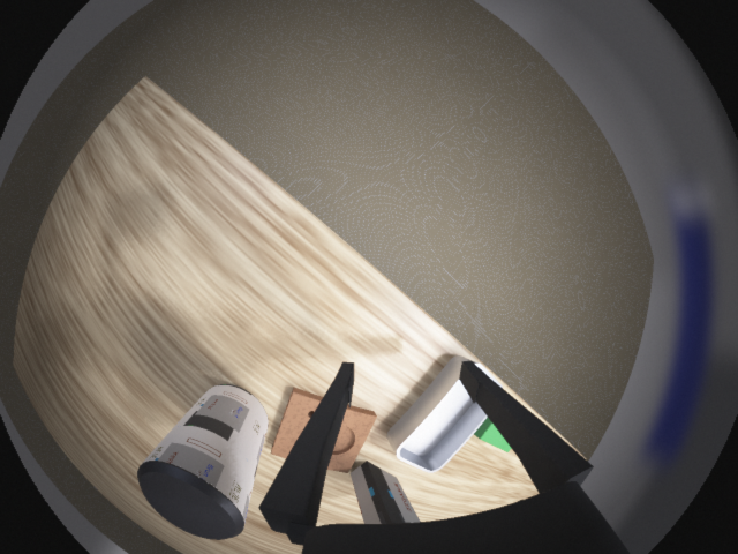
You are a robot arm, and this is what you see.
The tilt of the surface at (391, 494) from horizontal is 90°.
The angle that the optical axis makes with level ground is 77°.
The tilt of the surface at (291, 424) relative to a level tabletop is 0°.
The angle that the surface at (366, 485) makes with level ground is 90°.
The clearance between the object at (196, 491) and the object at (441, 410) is 4.5 in.
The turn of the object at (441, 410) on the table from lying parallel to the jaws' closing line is 49°.
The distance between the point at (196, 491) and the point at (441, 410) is 8.8 in.
